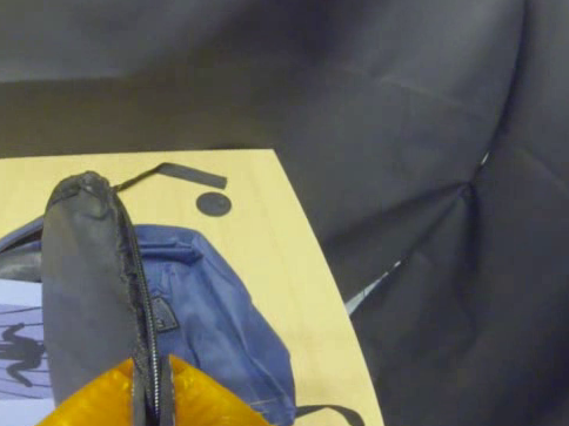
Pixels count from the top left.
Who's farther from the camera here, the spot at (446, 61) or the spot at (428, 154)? My answer is the spot at (428, 154).
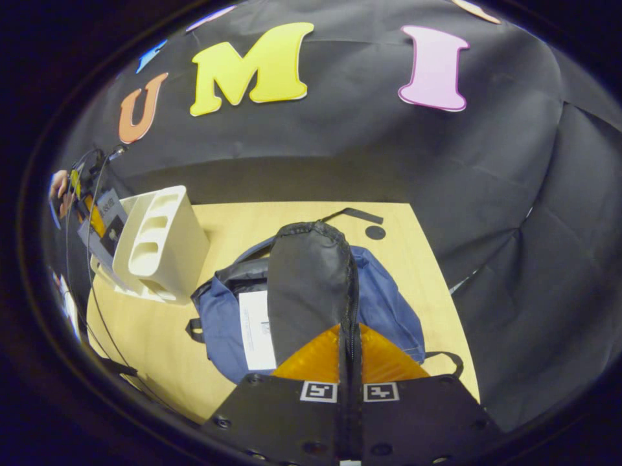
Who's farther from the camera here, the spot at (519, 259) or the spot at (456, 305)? My answer is the spot at (456, 305).
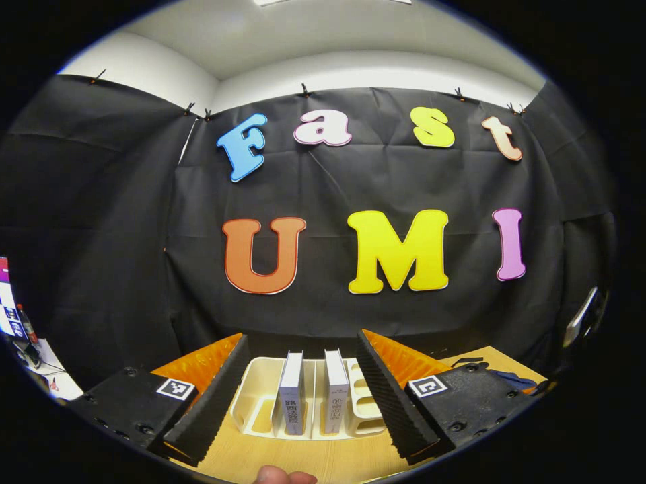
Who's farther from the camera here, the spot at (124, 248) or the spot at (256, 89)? My answer is the spot at (256, 89).
